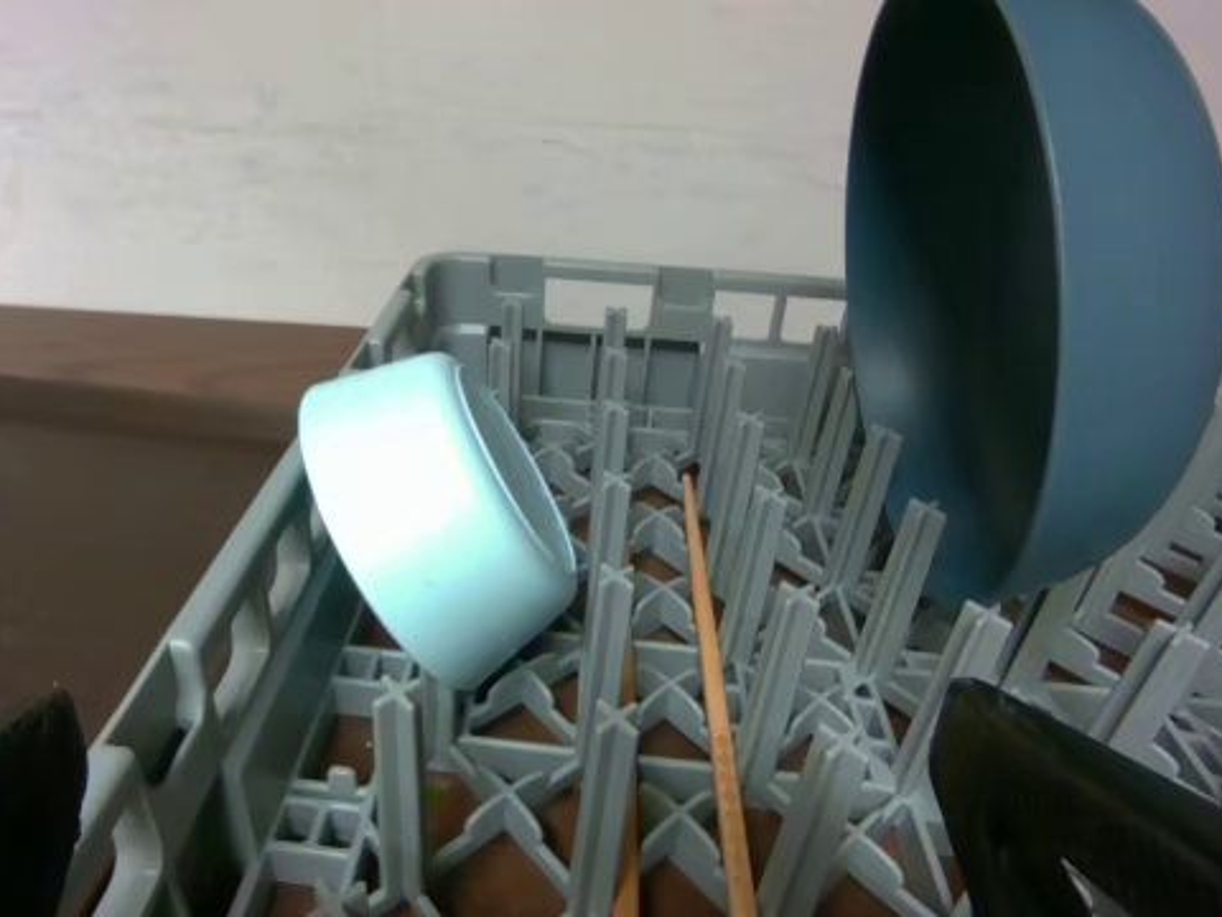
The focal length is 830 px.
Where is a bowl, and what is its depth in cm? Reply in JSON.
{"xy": [446, 520], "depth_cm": 23.8}
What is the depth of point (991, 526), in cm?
28.5
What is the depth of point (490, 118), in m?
0.55
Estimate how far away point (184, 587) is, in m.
0.36
